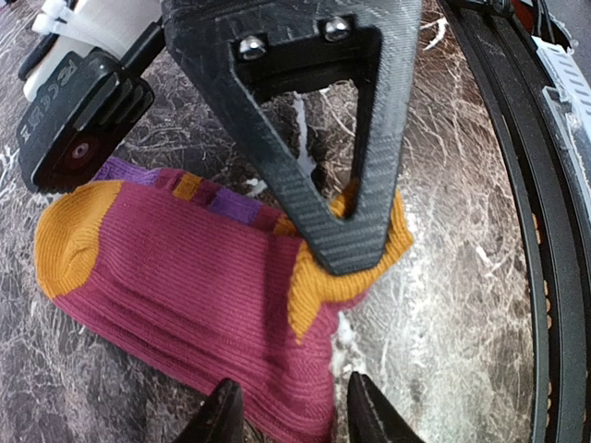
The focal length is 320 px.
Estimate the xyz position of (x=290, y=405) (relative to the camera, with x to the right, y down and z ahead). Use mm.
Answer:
(1, 65, 100)

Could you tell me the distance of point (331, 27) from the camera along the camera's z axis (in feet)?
0.21

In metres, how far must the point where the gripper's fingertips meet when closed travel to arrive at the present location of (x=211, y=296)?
0.05

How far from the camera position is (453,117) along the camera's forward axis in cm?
15.6

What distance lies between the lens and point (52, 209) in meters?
0.12

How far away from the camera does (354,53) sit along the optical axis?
7.6 centimetres

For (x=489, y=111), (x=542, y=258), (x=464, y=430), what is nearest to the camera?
(x=464, y=430)

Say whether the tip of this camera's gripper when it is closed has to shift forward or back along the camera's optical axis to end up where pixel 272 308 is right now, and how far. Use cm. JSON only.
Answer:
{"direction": "forward", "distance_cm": 2.7}

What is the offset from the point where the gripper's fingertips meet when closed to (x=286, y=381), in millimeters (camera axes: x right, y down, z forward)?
(-3, 4, 12)

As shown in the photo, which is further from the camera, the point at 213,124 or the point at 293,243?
the point at 213,124

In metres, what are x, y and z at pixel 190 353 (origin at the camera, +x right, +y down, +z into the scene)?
(-0.038, 0.052, 0.114)

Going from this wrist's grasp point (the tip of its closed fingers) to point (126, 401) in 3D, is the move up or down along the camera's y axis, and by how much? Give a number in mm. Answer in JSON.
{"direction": "down", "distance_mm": 28}

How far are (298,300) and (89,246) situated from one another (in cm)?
10.5

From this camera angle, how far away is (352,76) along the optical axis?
0.296 feet

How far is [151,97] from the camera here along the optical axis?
0.10m

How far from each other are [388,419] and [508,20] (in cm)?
31.4

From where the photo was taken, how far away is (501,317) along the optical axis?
11.6cm

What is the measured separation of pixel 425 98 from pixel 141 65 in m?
0.15

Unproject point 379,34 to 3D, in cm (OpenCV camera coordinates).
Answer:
(2.2, -4.5, 6.5)

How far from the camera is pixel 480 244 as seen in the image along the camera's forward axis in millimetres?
129

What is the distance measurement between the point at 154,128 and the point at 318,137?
0.09 meters

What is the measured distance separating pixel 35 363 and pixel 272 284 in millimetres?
139

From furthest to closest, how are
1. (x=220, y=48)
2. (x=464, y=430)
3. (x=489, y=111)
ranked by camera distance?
(x=489, y=111), (x=464, y=430), (x=220, y=48)

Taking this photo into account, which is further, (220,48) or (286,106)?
(286,106)

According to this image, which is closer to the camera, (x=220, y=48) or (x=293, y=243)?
(x=220, y=48)

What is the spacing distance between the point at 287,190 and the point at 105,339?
115 mm

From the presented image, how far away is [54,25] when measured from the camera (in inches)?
2.57
